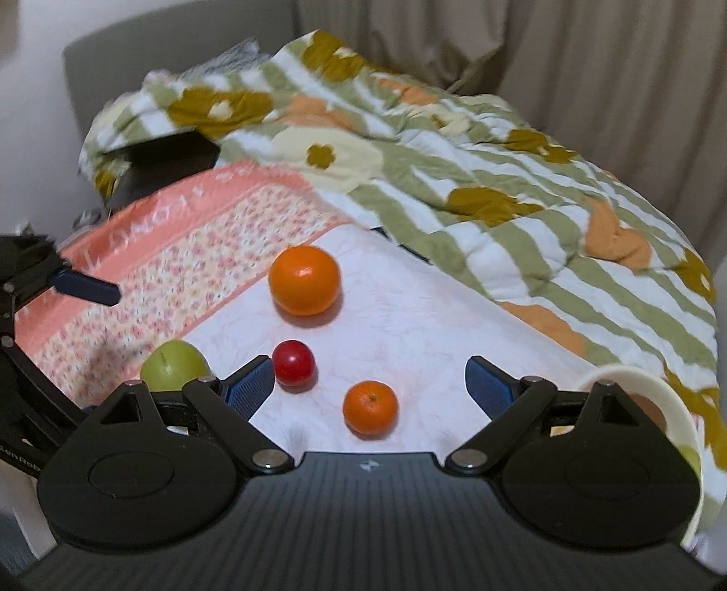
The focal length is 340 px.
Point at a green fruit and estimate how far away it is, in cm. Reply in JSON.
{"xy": [175, 364], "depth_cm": 18.3}
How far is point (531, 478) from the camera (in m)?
0.047
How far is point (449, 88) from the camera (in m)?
1.151
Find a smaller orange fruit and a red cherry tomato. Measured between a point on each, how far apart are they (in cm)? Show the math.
Smaller orange fruit: pixel (369, 403), depth ≈ 19.9 cm
Red cherry tomato: pixel (294, 362), depth ≈ 21.8 cm
Offset in the image plane ≈ 5.4 cm
Depth offset = 21.8 - 19.9 = 1.9 cm
Straight-line distance = sqrt(offset in the image plane^2 + depth offset^2) = sqrt(5.4^2 + 1.9^2) = 5.7 cm
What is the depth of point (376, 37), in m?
1.129
